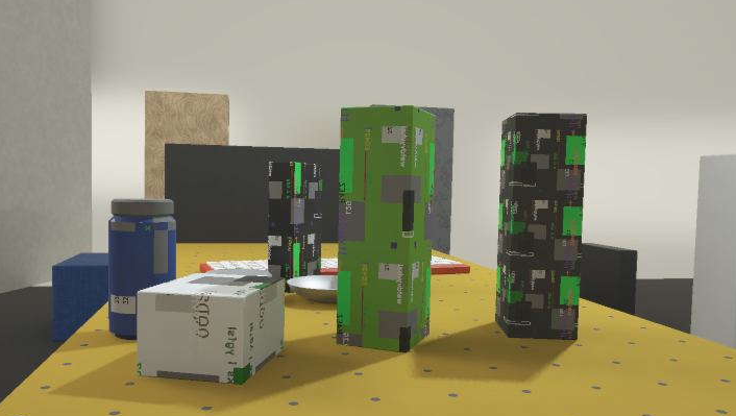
1. How far from the camera would you say the spot at <223, 210> is? A rough figure will do. Use a full sentence.
The picture puts the spot at <223, 210> at a depth of 1.43 metres.
2. the depth at the box near <294, 220>? A rough figure will do. Use a full sentence.
The z-distance from the camera to the box near <294, 220> is 0.79 metres.
3. How much distance separates the camera from the jar near <138, 257>? A rough figure will do. Use a full sentence.
The camera is separated from the jar near <138, 257> by 0.53 metres.
